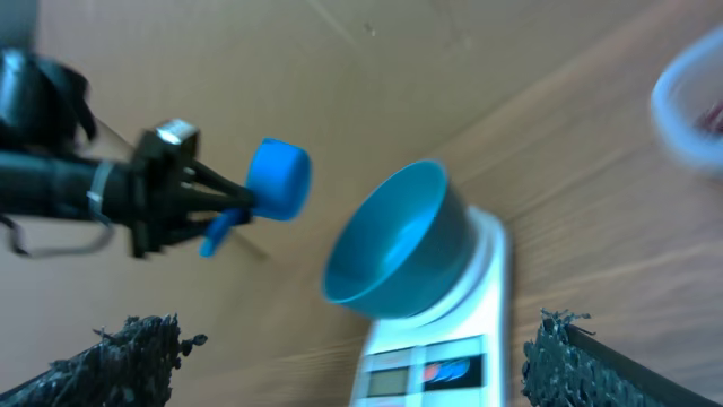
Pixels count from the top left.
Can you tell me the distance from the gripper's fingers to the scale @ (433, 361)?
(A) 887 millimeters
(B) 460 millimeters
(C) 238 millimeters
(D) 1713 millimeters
(C) 238 millimeters
